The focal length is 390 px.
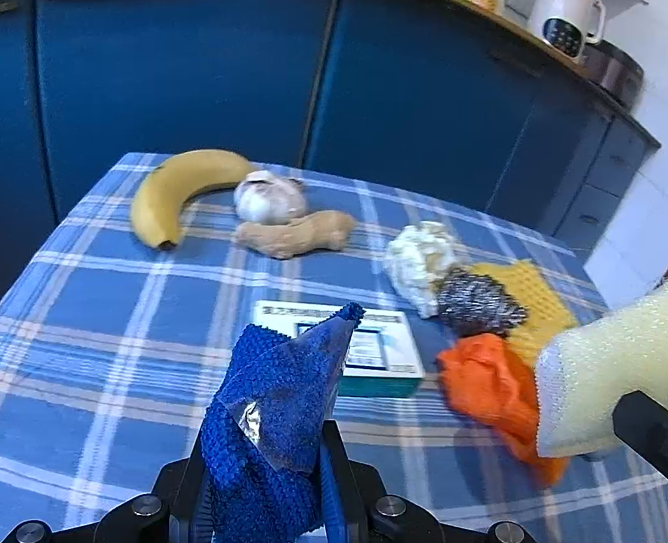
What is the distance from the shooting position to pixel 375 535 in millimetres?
70

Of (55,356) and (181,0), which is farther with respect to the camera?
(181,0)

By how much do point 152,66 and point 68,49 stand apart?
0.11m

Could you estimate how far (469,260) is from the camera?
347 millimetres

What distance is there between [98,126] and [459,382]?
504mm

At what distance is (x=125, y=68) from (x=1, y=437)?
1.462 feet

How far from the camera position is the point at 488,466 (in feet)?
0.61

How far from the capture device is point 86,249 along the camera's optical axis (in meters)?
0.24

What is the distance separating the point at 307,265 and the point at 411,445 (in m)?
0.14

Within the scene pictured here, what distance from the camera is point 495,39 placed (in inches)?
22.41

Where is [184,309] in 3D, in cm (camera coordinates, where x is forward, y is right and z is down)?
(22.0, -8.8, 2.1)

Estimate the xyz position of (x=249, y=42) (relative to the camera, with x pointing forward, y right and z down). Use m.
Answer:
(0.447, -0.096, -0.306)

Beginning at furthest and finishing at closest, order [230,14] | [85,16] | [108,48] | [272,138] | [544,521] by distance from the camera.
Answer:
1. [272,138]
2. [230,14]
3. [108,48]
4. [85,16]
5. [544,521]

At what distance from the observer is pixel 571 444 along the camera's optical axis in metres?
0.13

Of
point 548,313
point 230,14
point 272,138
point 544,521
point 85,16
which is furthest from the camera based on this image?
point 272,138

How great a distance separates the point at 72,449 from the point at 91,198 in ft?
0.76

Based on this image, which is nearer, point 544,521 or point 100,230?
point 544,521

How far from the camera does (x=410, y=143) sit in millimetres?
661

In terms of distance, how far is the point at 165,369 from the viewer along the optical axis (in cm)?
18.5

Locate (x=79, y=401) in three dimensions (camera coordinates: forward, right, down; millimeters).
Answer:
(154, -124, 61)

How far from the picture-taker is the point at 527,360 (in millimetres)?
212

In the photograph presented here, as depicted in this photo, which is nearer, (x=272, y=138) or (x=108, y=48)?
(x=108, y=48)

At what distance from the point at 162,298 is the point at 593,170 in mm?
1192
